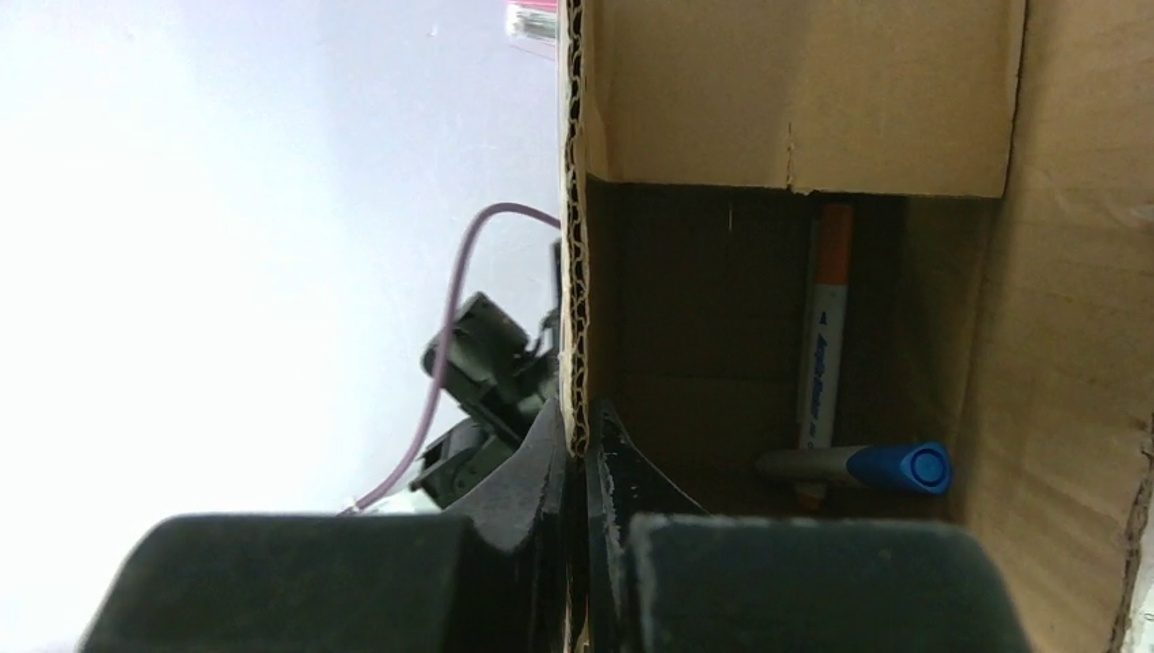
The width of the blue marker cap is 1.3 cm.
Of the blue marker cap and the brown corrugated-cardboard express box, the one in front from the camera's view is the brown corrugated-cardboard express box.
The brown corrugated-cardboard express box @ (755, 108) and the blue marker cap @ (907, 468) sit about 11.5 cm from each other.
